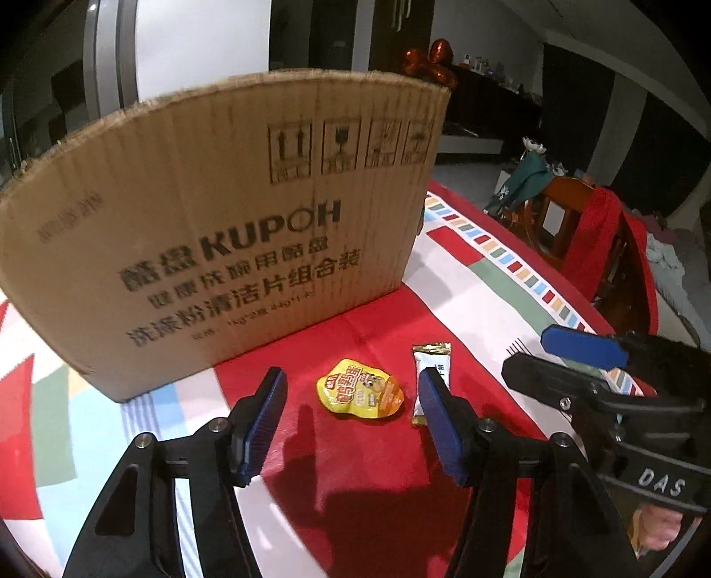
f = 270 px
If someone looks at a mirrored copy of this photo, which side, left or right, should they search for the cardboard box at (205,223)? Right.
Is it true that the part of the cardboard box at (205,223) is anywhere but the left half of the image? No.
